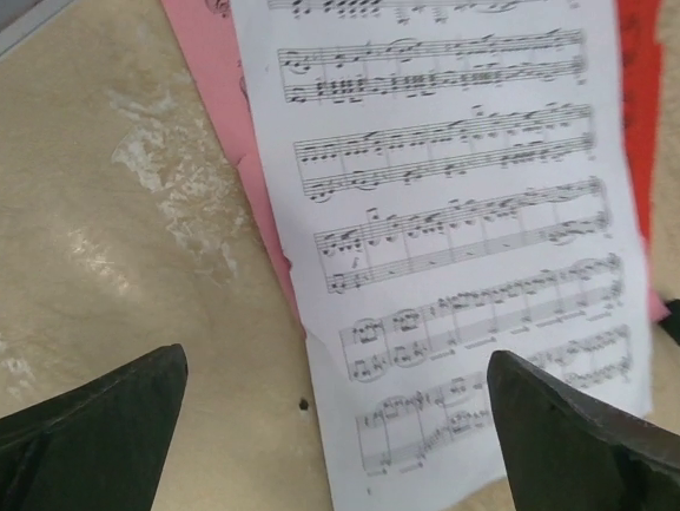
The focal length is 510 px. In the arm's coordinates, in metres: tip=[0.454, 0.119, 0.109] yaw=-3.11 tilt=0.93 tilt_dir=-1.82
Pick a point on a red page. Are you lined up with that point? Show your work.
Red page: at (640, 93)
Where the gripper would land if lowered straight down: (273, 335)
Error right in the image ≈ 0.215 m
Error up in the image ≈ 0.140 m
Image right, in the arm's axes = (cos(yaw), sin(yaw)) = (cos(-3.11), sin(-3.11)) = (-1.000, -0.032)
Image up, in the arm's axes = (-sin(yaw), cos(yaw)) = (0.032, -1.000)
Move = error right · image right + error up · image up = 0.215 · (-1.000, -0.032) + 0.140 · (0.032, -1.000) = (-0.211, -0.147) m
Target = tip + move = (0.454, 0.119) + (-0.211, -0.147) = (0.243, -0.028) m
Distance to move = √((-0.211)² + (-0.147)²) = 0.257 m
Lined up (within 0.02 m)? 0.257 ≥ 0.02, so no
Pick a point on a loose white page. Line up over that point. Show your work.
Loose white page: at (444, 224)
Where the gripper would land if lowered straight down: (273, 335)
Error right in the image ≈ 0.084 m
Error up in the image ≈ 0.054 m
Image right, in the arm's axes = (cos(yaw), sin(yaw)) = (cos(-3.11), sin(-3.11)) = (-1.000, -0.032)
Image up, in the arm's axes = (-sin(yaw), cos(yaw)) = (0.032, -1.000)
Move = error right · image right + error up · image up = 0.084 · (-1.000, -0.032) + 0.054 · (0.032, -1.000) = (-0.082, -0.057) m
Target = tip + move = (0.454, 0.119) + (-0.082, -0.057) = (0.372, 0.062) m
Distance to move = √((-0.082)² + (-0.057)²) = 0.100 m
Lined up before the move (within 0.02 m)? 0.100 ≥ 0.02, so no
